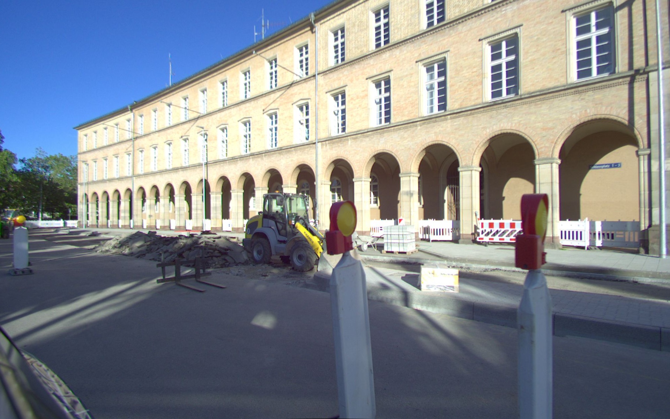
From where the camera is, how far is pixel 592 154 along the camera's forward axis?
49.0 ft

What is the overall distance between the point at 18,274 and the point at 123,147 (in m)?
36.9

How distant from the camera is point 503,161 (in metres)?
17.4

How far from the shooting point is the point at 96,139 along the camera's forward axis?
4547cm

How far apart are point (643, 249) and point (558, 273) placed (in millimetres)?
5833

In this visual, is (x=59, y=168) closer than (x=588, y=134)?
No

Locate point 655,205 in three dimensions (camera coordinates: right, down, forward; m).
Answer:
(10.51, -0.08, 11.24)

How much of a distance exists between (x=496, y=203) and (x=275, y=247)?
40.0 ft

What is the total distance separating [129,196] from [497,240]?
40.8m

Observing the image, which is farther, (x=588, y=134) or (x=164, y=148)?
(x=164, y=148)

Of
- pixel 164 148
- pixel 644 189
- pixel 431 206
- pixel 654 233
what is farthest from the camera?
pixel 164 148

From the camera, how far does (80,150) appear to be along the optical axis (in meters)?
48.3

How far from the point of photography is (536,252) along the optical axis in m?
12.2

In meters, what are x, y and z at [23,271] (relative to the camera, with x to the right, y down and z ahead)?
(-8.08, 1.62, 9.17)

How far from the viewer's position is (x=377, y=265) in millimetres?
12025

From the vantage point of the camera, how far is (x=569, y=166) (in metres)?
15.5

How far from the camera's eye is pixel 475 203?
50.2 feet

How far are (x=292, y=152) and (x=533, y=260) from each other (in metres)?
16.2

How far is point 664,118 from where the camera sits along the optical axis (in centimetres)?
1060

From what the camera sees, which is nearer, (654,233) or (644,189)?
(654,233)

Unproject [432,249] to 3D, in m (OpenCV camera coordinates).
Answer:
(4.15, 1.62, 14.01)

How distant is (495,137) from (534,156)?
297cm

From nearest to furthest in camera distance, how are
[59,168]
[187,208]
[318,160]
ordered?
[318,160], [187,208], [59,168]
